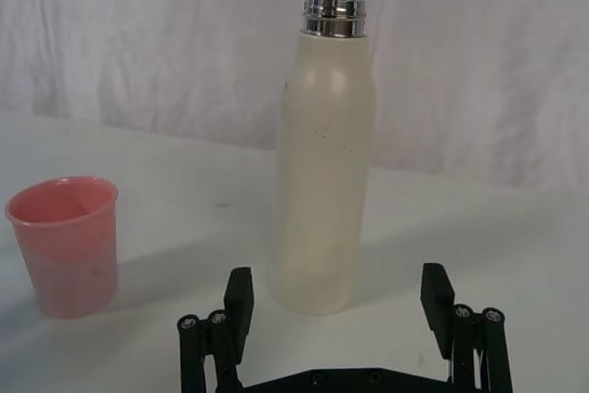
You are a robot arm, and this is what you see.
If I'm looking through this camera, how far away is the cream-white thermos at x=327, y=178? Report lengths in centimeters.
27.9

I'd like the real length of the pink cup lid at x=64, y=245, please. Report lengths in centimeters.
10.0

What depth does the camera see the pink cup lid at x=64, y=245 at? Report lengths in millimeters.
273

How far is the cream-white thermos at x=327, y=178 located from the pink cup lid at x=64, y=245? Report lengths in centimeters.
17.5

